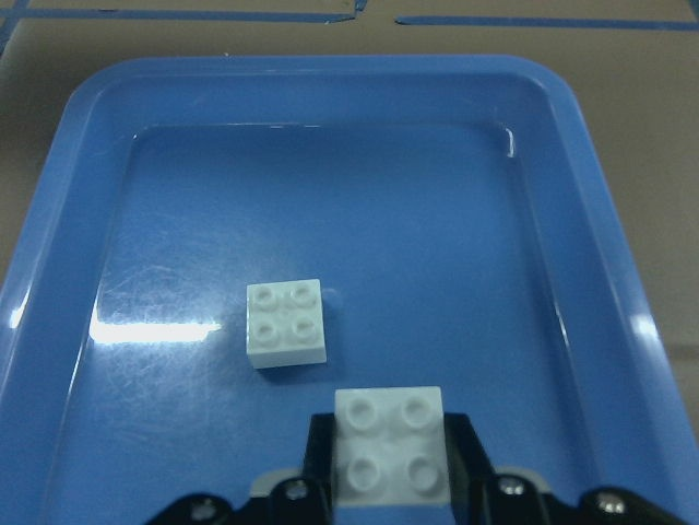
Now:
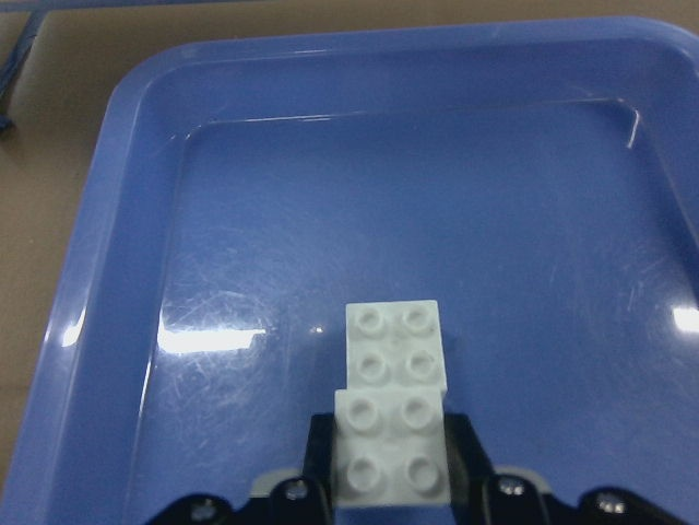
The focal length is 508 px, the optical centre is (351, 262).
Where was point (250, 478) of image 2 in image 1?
[163, 411]
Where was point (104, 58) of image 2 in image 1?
[68, 64]
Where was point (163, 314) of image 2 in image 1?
[102, 282]
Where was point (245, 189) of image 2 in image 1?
[180, 183]
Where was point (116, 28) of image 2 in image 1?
[80, 38]
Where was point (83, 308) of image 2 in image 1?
[33, 272]
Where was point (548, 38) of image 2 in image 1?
[438, 70]
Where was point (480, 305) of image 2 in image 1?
[362, 284]
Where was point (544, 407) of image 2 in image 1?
[402, 363]
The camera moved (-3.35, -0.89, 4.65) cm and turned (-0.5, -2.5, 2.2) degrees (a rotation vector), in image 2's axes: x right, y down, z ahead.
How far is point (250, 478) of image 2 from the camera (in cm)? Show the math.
In image 1: (163, 411)
Lens distortion: small
With the camera's turn undone = (163, 411) rotated by (0.5, 2.5, -2.2) degrees = (194, 411)
Shift in y = 411 - 478 = -67 px
Pixels from centre = 411 - 262 = 149 px
Depth = (focal length * move down - pixels from centre * move ahead) / shift = (508 * (-0.89) - 149 * 4.65) / (-67) = (-452.12 - 692.85) / (-67) = -1144.97 / (-67) = 17.1 cm
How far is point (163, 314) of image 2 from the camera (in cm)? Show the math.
In image 1: (102, 282)
Lens distortion: small
With the camera's turn undone = (102, 282) rotated by (0.5, 2.5, -2.2) degrees = (130, 286)
Shift in x = 130 - 163 = -33 px
Pixels from centre = 130 - 351 = -221 px
Depth = (focal length * move right - pixels from centre * move ahead) / shift = (508 * (-3.35) - (-221) * 4.65) / (-33) = (-1701.8 - (-1027.65)) / (-33) = -674.15 / (-33) = 20.4 cm
